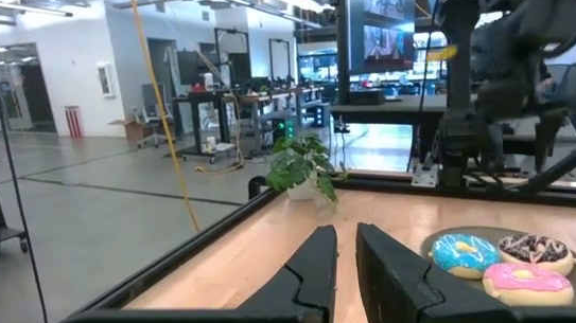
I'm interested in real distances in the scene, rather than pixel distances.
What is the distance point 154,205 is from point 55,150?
10.305 feet

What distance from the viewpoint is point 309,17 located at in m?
5.04

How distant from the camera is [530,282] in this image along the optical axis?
13.41 inches

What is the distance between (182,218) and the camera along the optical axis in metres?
2.65

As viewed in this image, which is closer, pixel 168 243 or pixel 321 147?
pixel 321 147

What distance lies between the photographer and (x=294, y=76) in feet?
16.16

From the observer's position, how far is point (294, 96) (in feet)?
15.22

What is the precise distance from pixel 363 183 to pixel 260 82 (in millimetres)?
3923

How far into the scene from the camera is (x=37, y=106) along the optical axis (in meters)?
5.46

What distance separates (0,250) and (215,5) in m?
4.05

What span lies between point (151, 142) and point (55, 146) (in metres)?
1.39

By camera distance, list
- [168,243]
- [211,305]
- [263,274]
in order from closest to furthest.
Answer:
[211,305] → [263,274] → [168,243]

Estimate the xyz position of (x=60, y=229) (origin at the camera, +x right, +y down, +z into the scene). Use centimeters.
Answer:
(-166.7, 50.3, 260.7)

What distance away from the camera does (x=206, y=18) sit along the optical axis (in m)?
5.16

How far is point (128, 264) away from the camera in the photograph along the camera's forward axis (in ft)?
6.75

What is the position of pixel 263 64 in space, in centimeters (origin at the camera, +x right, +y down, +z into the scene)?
(-34.6, -142.3, 510.1)

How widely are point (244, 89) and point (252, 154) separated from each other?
33.70 inches

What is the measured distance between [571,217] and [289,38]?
501.2cm

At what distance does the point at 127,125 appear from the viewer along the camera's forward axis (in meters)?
5.28

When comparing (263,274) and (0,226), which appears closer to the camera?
(263,274)

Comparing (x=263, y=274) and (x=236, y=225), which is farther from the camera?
(x=236, y=225)

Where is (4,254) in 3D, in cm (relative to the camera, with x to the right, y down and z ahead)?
(-182.9, 60.7, 230.8)

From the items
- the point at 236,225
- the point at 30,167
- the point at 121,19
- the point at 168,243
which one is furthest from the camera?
the point at 121,19
